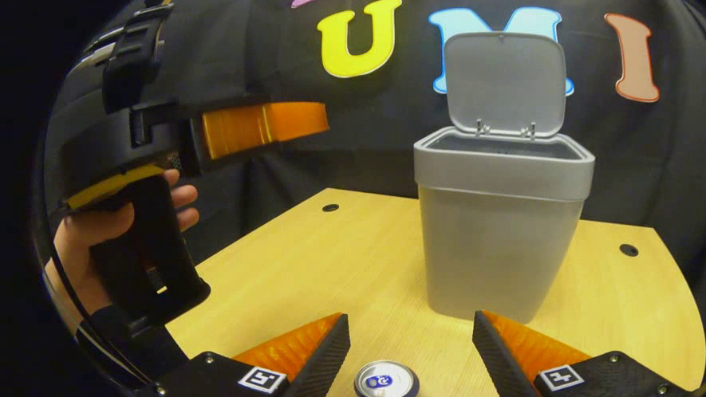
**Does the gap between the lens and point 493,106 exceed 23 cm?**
yes

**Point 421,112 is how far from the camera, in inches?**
The z-distance from the camera to point 421,112 is 25.7 in.

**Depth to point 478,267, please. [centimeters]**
The estimated depth of point 478,267 from the camera is 26.8 cm.

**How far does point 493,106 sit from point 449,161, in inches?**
Point 449,161 and point 493,106 are 7.8 in apart.

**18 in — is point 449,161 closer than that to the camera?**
yes

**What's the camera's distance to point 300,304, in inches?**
Point 300,304 appears at a camera distance of 16.2 in.

